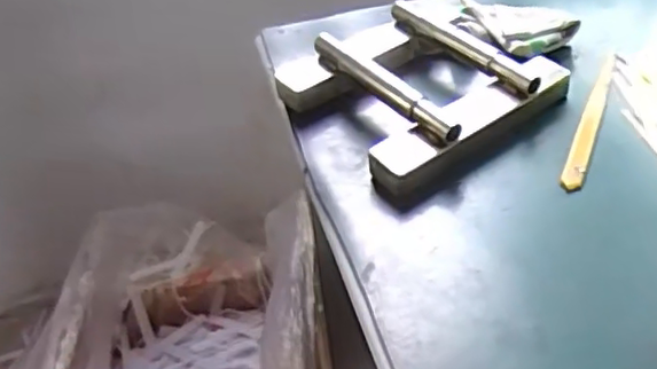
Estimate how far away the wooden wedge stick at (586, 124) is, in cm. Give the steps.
Edges: (613, 54), (567, 192)
Physical size ≈ 12.5 cm
Size in the image = √((613 - 567)² + (192 - 54)²) = 145 px
Focal length ≈ 740 px
Distance from the camera = focal length × physical size / size in the image = 740 × 12.5 / 145 = 63.8 cm
